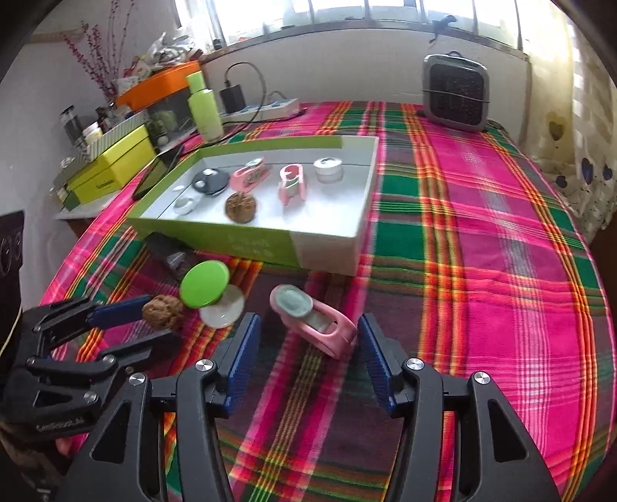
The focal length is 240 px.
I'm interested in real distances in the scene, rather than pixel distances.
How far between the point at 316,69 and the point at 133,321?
660 mm

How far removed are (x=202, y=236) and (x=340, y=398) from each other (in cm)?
14.8

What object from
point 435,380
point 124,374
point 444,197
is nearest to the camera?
point 435,380

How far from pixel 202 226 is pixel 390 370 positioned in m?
0.15

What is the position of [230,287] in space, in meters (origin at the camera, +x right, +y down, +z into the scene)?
(-0.053, 0.020, 0.161)

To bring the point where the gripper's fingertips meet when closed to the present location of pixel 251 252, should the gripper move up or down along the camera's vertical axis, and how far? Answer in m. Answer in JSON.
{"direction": "up", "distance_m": 0.041}

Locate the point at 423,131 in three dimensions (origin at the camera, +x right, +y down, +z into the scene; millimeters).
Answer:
(180, -196, 295)

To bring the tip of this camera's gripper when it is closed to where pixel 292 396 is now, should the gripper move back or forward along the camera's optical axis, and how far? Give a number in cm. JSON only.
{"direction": "back", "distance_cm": 1.9}

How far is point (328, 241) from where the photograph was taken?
0.13 m

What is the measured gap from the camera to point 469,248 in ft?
0.48

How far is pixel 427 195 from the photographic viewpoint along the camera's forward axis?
19.3cm

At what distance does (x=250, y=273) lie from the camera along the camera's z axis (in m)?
0.17

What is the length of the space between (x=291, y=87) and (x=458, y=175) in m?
0.54

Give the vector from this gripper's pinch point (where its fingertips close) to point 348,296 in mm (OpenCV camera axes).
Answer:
(25, -14, 14)

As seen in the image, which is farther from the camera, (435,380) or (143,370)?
(143,370)

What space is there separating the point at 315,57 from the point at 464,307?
2.130 ft

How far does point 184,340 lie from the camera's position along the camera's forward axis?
140 millimetres

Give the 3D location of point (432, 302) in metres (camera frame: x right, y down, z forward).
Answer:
(0.077, 0.027, 0.129)

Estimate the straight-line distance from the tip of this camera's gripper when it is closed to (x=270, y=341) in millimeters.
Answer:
25

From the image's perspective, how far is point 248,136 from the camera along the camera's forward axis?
36.7 cm

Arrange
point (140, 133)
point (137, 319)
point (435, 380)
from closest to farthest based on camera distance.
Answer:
point (435, 380)
point (137, 319)
point (140, 133)

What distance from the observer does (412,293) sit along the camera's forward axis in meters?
0.14

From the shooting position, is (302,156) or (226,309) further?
(302,156)

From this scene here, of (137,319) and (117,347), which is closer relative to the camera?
(117,347)

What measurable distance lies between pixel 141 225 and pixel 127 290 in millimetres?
67

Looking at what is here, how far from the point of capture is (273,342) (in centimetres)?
13.2

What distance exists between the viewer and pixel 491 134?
0.953ft
